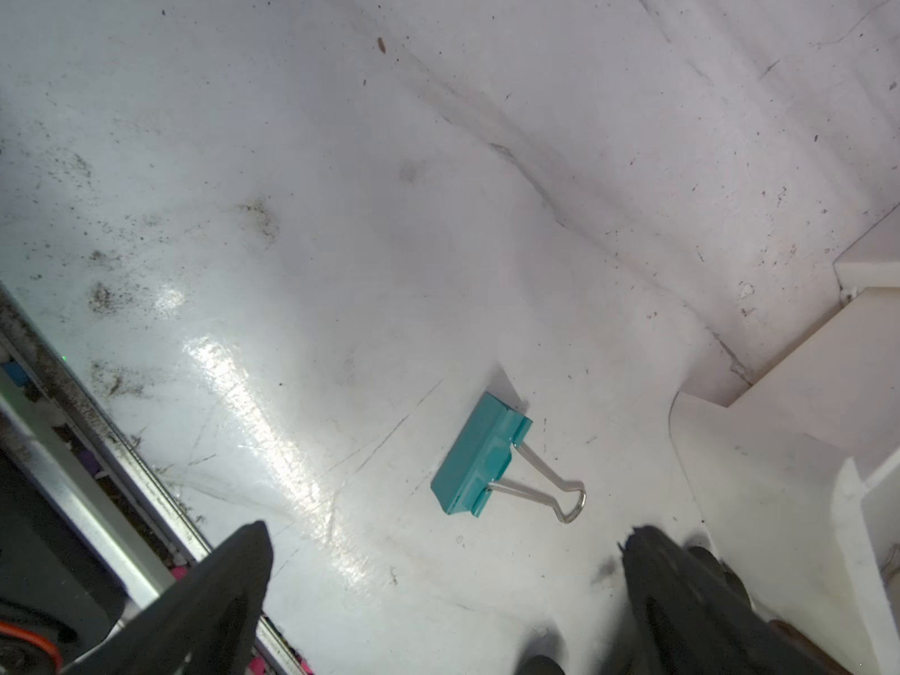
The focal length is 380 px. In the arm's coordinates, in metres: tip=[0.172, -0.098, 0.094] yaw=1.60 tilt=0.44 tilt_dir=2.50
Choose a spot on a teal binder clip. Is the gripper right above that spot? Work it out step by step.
Teal binder clip: at (468, 476)
Going straight down, the gripper lands at: (404, 426)
Offset right in the image ≈ 0.025 m
Offset up in the image ≈ -0.018 m
Image right, in the arm's axes = (cos(yaw), sin(yaw)) = (cos(1.60), sin(1.60)) = (-0.029, 1.000)
Image up, in the arm's axes = (-sin(yaw), cos(yaw)) = (-1.000, -0.029)
Move = offset right × image right + offset up × image up = 0.025 × (-0.029, 1.000) + (-0.018) × (-1.000, -0.029) = (0.017, 0.026) m
New position = tip + move = (0.172, -0.098) + (0.017, 0.026) = (0.189, -0.072) m
Length of the move = √(0.017² + 0.026²) = 0.031 m
Lined up (within 0.02 m)? 0.031 ≥ 0.02, so no
